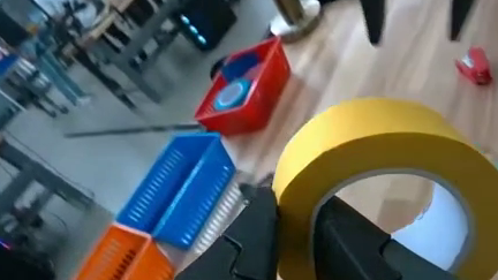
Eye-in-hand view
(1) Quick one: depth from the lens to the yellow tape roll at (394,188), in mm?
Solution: 333 mm.
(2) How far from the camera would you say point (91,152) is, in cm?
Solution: 384.0 cm.
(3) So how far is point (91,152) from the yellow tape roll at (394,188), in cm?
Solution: 391.2 cm.
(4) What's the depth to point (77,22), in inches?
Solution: 139.9 in.
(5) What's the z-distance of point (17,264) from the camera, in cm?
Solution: 254.1 cm.
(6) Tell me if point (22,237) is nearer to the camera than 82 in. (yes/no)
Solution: No.
